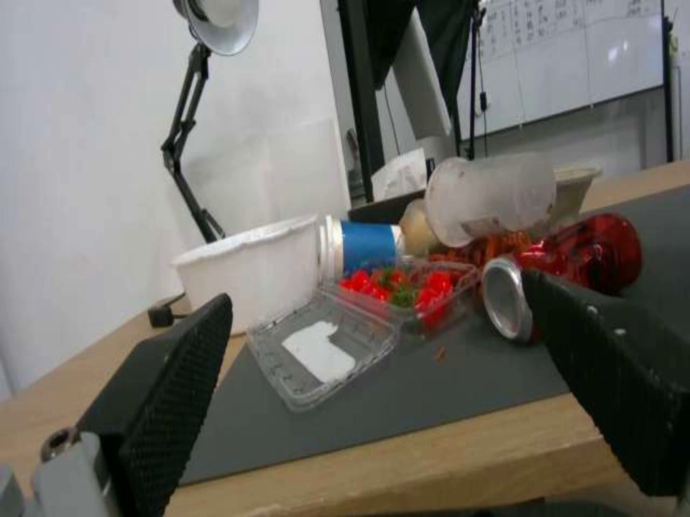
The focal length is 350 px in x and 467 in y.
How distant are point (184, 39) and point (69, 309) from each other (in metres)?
0.575

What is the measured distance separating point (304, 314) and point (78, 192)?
71.3cm

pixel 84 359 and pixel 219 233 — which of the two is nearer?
pixel 84 359

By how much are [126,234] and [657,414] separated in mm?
974

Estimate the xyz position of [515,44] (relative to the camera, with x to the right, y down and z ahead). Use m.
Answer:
(1.191, -1.175, 2.444)

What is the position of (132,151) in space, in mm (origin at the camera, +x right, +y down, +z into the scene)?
(-503, -203, 809)

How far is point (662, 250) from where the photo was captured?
393 millimetres

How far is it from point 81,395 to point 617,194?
92.6 cm

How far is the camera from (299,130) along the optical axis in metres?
0.755

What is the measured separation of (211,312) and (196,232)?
0.805 meters

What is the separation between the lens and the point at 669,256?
0.373 metres

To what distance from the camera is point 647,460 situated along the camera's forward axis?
73mm

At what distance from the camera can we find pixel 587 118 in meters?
2.886

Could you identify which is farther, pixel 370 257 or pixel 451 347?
pixel 370 257

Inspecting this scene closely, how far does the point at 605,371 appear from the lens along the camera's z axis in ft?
0.270

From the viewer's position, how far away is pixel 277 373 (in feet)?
1.085

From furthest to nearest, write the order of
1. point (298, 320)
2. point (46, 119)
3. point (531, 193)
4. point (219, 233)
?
point (46, 119) → point (219, 233) → point (298, 320) → point (531, 193)

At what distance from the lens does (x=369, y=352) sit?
31.4cm

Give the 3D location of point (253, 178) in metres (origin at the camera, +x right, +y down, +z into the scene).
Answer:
(-0.219, -0.155, 0.821)

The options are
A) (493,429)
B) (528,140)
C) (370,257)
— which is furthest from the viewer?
(528,140)

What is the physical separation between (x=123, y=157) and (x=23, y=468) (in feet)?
2.111

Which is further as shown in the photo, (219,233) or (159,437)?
(219,233)

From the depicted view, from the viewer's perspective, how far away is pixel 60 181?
2.672 feet
